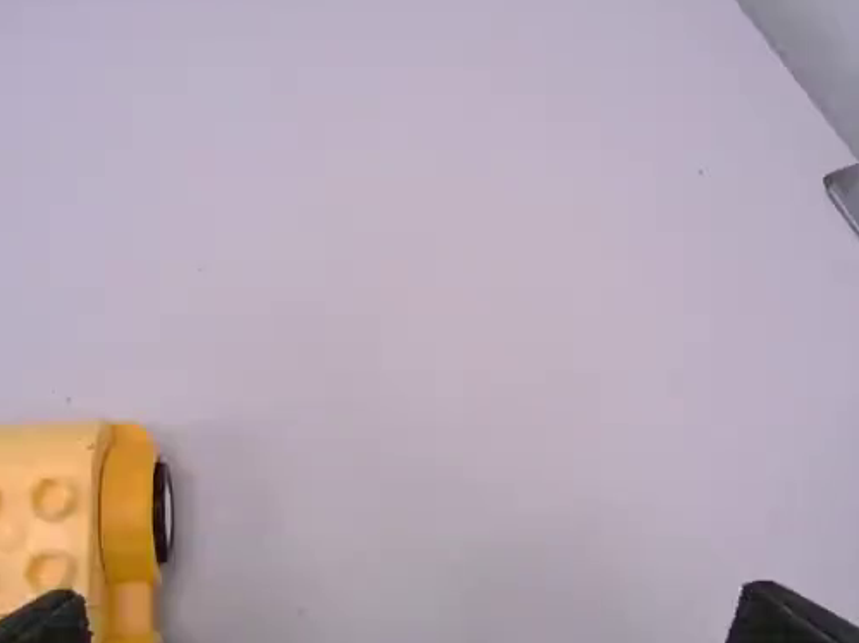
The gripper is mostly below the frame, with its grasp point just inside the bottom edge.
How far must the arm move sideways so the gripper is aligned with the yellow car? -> Left: 8.7 centimetres.
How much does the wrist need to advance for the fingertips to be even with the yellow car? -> 4.8 centimetres.
